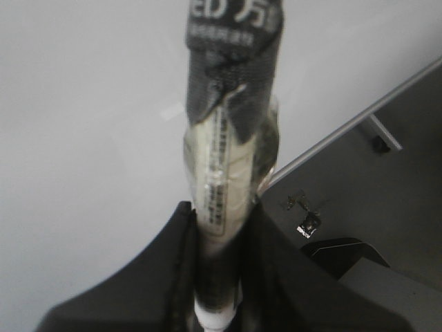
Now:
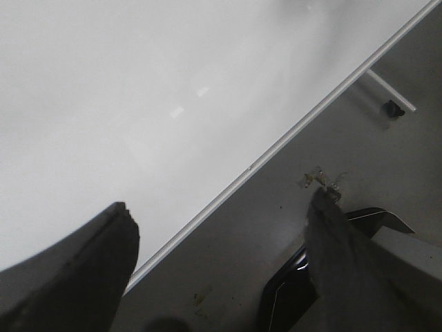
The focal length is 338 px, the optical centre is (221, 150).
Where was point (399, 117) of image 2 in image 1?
[384, 153]
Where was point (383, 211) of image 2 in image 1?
[361, 242]
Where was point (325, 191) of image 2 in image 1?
[306, 216]
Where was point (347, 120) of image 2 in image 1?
[335, 148]
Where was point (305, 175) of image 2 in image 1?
[288, 197]
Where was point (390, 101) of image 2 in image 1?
[378, 137]
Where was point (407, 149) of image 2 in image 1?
[388, 185]
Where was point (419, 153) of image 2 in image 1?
[399, 190]
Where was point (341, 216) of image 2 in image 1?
on the gripper
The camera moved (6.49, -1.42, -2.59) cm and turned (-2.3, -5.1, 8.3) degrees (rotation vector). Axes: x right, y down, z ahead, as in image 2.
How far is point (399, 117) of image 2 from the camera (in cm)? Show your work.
Same point in image 1: (384, 153)
Lens distortion: small
With the camera's turn undone = (384, 153) rotated by (2.3, 5.1, -8.3) degrees = (421, 112)
Shift in x = 421 - 399 = 22 px
Pixels from centre = 421 - 221 = 200 px
Depth = (focal length * move right - pixels from centre * move ahead) / shift = (338 * 6.49 - 200 * (-2.59)) / 22 = (2193.62 - (-518)) / 22 = 2711.62 / 22 = 123.3 cm
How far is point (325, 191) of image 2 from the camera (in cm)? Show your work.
Same point in image 1: (306, 216)
Lens distortion: small
With the camera's turn undone = (306, 216) rotated by (2.3, 5.1, -8.3) degrees = (346, 188)
Shift in x = 346 - 325 = 21 px
Pixels from centre = 346 - 221 = 125 px
Depth = (focal length * move right - pixels from centre * move ahead) / shift = (338 * 6.49 - 125 * (-2.59)) / 21 = (2193.62 - (-323.75)) / 21 = 2517.37 / 21 = 119.9 cm
